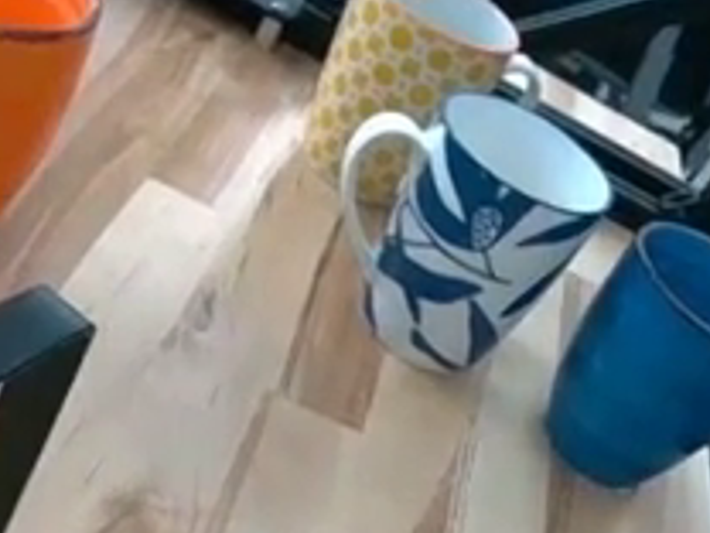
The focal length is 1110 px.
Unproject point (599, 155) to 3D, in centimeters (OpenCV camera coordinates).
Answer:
(16.7, -7.5, 75.2)

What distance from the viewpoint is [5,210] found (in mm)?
480

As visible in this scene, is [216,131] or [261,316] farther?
[216,131]

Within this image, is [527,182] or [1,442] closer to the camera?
[1,442]

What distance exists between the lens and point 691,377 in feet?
1.480

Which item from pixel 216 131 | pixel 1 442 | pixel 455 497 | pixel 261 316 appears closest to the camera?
pixel 1 442

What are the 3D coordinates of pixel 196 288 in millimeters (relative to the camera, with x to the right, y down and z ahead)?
(-66, 11, 491)

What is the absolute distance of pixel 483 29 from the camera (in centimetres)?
57.3

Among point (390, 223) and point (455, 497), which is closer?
point (455, 497)

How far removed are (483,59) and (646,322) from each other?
0.550 ft

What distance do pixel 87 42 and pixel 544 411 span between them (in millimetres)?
262

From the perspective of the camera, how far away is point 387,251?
0.496 m

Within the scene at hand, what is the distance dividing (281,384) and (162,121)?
18.0cm

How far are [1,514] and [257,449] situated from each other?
22.7 cm

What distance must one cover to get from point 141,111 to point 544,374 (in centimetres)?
24.0

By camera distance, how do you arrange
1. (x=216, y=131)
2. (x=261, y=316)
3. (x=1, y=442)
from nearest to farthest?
(x=1, y=442) < (x=261, y=316) < (x=216, y=131)

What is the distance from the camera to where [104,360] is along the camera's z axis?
0.435 meters

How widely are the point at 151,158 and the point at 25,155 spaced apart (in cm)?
13.1

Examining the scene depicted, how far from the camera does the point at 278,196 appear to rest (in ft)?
1.889

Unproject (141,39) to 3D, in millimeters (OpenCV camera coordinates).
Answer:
(-112, -120, 638)

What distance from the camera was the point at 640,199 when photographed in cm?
73.1

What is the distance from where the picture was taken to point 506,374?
1.774 feet

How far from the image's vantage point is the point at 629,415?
0.475 m
